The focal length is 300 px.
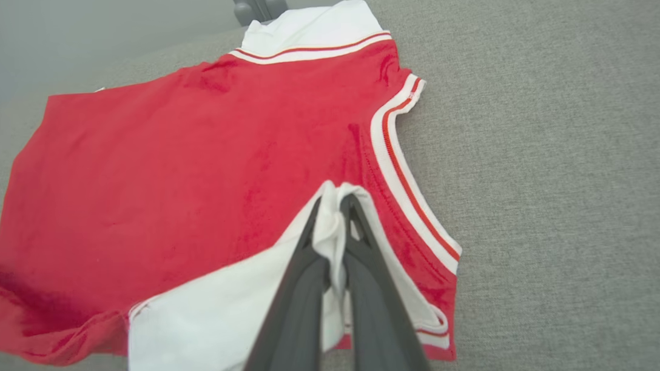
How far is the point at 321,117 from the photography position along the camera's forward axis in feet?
0.79

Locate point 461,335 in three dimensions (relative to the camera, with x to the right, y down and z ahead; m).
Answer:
(0.072, 0.082, 0.166)

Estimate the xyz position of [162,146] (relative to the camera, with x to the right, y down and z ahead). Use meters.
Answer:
(-0.151, -0.035, 0.265)

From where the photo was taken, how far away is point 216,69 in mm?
288

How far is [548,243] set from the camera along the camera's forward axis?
0.572ft

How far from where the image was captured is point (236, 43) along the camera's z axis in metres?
0.32

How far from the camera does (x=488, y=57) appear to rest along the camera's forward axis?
23.8 cm

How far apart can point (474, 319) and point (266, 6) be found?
659 mm

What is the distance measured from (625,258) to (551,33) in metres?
0.18

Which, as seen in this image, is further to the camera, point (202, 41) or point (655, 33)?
point (202, 41)

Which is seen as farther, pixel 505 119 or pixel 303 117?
pixel 303 117

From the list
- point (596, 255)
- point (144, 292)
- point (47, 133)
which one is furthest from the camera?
point (47, 133)

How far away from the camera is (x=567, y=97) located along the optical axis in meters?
0.21

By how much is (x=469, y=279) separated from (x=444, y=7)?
0.809ft

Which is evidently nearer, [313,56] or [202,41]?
[313,56]

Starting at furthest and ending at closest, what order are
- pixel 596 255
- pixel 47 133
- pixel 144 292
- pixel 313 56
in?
1. pixel 47 133
2. pixel 313 56
3. pixel 144 292
4. pixel 596 255

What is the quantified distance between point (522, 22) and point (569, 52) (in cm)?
4.7

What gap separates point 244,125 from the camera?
25.3 centimetres

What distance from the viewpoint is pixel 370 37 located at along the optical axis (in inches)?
10.25

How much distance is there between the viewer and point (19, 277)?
0.23 meters

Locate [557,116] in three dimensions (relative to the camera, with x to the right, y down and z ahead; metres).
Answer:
(0.157, -0.048, 0.206)

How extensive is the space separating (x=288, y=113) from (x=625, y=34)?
0.899 ft

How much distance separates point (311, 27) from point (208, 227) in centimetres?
20.8
